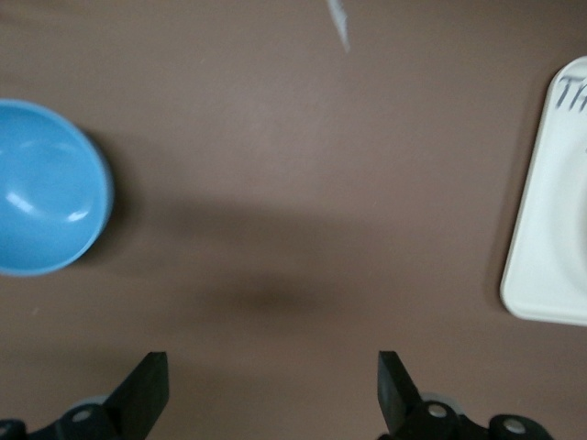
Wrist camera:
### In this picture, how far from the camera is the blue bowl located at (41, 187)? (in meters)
It's 0.316 m away.

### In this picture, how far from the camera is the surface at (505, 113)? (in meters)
It's 0.352 m away.

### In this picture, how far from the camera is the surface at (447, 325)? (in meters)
It's 0.381 m away.

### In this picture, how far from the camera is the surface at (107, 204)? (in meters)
It's 0.287 m away.

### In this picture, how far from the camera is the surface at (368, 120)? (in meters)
It's 0.341 m away.

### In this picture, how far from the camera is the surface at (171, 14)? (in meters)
It's 0.313 m away.

